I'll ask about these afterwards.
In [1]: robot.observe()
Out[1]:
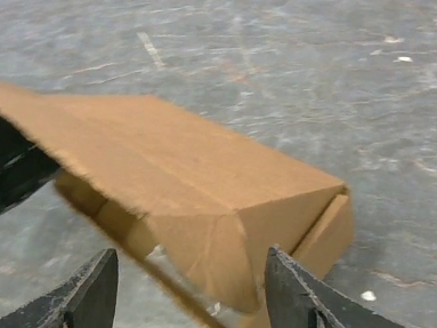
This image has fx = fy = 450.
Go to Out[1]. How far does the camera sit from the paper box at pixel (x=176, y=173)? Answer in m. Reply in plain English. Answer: Along the camera's viewing axis, the paper box at pixel (x=176, y=173) is 0.187 m out.
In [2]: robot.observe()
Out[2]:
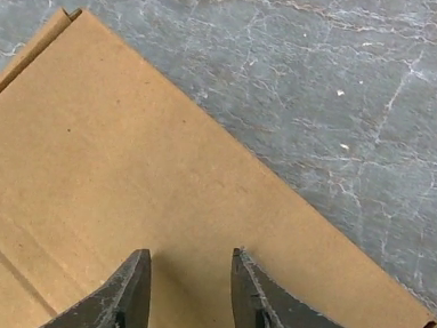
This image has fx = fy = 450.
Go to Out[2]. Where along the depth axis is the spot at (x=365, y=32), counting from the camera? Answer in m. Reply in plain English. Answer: The spot at (x=365, y=32) sits 0.223 m from the camera.
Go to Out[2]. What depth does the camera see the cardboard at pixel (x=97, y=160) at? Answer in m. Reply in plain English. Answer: From the lens, the cardboard at pixel (x=97, y=160) is about 0.168 m away.
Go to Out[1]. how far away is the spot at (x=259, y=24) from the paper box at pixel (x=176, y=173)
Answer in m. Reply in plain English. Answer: The segment joining the paper box at pixel (x=176, y=173) and the spot at (x=259, y=24) has a length of 0.291 m.
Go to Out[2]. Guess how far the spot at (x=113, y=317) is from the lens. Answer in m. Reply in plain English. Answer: Seen from the camera, the spot at (x=113, y=317) lies at a depth of 0.090 m.
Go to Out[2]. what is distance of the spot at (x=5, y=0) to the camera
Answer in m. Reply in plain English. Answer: The spot at (x=5, y=0) has a depth from the camera of 0.246 m.
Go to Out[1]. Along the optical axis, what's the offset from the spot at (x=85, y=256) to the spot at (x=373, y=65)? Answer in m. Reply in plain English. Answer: The offset in depth of the spot at (x=373, y=65) relative to the spot at (x=85, y=256) is 0.052 m.
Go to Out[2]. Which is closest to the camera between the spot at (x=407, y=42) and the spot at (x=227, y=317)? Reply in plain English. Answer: In the depth comparison of the spot at (x=407, y=42) and the spot at (x=227, y=317), the closer one is the spot at (x=227, y=317).
